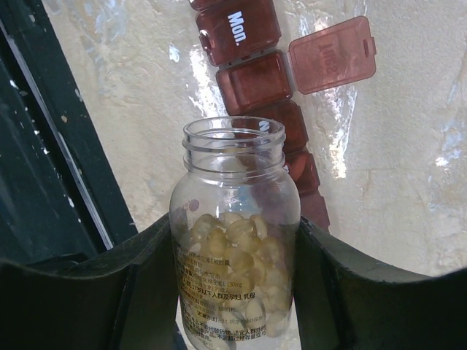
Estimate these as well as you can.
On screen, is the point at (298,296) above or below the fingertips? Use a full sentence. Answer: In the frame, the point at (298,296) is below the fingertips.
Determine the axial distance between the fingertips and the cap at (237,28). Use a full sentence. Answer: Along where the gripper points, the separation between its tips and the cap at (237,28) is 0.069 meters.
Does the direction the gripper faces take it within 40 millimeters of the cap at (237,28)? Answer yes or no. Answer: no
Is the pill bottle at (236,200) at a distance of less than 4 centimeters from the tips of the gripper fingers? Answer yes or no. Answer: no
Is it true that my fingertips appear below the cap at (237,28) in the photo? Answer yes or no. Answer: Yes.
